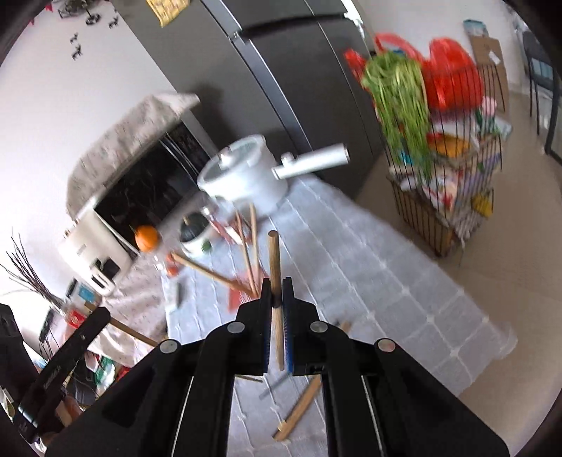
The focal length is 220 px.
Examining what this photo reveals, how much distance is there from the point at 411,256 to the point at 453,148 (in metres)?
0.242

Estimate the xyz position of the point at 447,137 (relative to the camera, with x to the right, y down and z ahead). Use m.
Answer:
(0.355, -0.198, 0.314)

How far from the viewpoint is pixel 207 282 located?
576mm

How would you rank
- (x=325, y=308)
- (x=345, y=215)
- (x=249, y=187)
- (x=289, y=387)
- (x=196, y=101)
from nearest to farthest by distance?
(x=289, y=387) < (x=325, y=308) < (x=345, y=215) < (x=249, y=187) < (x=196, y=101)

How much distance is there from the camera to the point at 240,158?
0.570 metres

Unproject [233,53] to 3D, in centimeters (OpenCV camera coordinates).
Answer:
(-13.7, -55.6, 49.3)

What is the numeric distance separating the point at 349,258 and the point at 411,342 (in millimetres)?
208

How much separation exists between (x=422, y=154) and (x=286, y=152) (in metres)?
0.532

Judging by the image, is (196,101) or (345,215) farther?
(196,101)

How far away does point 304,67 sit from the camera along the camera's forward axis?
57.1 centimetres

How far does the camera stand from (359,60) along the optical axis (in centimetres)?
36.2

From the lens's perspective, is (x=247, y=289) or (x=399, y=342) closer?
(x=399, y=342)

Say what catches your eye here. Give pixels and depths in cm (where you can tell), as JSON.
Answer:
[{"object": "grey checked tablecloth", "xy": [368, 281], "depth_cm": 36.0}, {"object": "wooden chopstick", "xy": [275, 281]}, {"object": "white pot", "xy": [246, 172], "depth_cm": 52.9}, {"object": "pink holder", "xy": [239, 293], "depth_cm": 38.8}, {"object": "wire rack", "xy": [446, 182]}]

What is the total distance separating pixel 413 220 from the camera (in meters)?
0.623

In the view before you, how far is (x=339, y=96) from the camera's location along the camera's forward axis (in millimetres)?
722

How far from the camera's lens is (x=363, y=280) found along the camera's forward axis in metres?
0.368

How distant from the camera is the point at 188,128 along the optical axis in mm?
681

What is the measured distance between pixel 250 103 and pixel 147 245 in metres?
0.583
